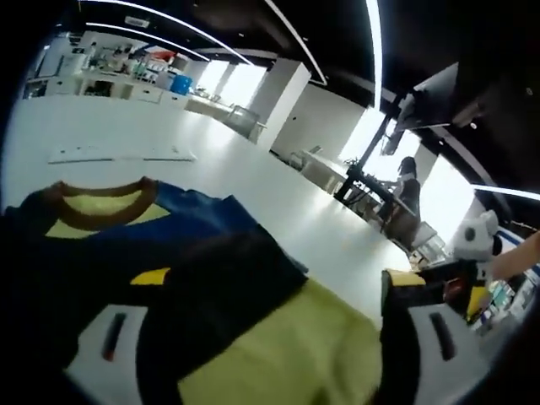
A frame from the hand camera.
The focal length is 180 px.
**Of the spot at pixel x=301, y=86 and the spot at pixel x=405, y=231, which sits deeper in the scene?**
the spot at pixel x=301, y=86

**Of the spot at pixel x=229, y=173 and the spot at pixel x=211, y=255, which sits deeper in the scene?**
the spot at pixel x=229, y=173

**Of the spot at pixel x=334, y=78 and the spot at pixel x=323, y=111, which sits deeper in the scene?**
the spot at pixel x=323, y=111

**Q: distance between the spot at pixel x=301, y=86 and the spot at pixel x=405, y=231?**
4.20 metres

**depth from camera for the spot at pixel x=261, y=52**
3.77 metres

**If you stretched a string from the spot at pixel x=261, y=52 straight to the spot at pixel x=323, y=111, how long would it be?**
2.51 metres

